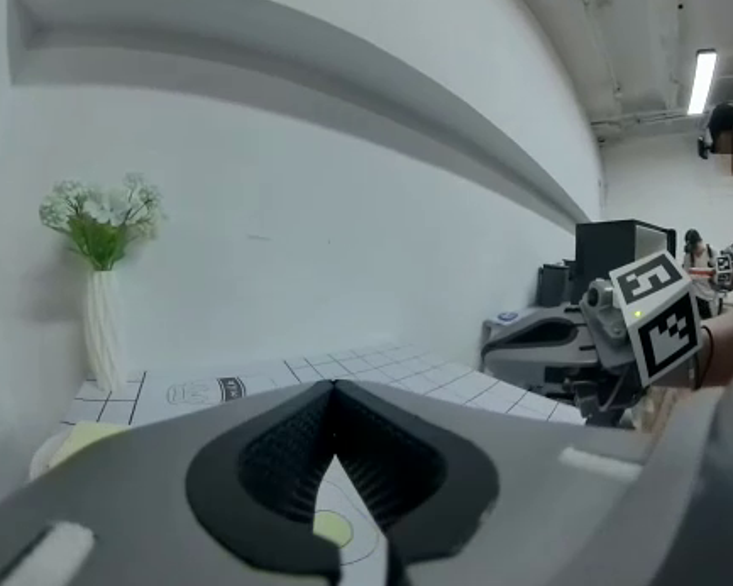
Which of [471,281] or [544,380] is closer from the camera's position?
[544,380]

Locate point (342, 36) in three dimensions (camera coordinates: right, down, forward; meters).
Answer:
(-0.034, -0.517, 0.366)

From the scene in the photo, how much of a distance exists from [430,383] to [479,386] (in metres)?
0.106

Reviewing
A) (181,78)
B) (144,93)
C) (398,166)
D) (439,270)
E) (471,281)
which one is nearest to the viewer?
(144,93)

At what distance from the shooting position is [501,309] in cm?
120.5

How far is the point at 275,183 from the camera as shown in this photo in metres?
0.492

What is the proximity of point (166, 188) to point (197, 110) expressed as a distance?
0.173 m

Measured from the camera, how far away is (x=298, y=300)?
0.577m

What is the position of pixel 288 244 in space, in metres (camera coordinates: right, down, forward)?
(-0.171, -0.105, 0.538)

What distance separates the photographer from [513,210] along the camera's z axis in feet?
3.803

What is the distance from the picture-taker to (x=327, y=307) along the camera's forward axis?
0.626m

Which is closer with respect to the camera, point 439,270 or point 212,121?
point 212,121

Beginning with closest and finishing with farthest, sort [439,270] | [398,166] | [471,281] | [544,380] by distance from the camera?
[544,380] < [398,166] < [439,270] < [471,281]

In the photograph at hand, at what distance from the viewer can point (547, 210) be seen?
4.907 ft

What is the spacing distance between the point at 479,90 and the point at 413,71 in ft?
1.034

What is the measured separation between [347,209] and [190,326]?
1.469ft

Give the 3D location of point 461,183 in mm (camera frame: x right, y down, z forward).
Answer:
(357, -394, 869)

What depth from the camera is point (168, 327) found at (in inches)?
16.45

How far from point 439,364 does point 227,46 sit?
0.893 meters

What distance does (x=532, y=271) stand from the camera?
1404mm

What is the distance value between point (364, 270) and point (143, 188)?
52.3cm

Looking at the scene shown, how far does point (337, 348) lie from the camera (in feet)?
2.177

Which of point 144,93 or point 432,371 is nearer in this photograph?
point 144,93
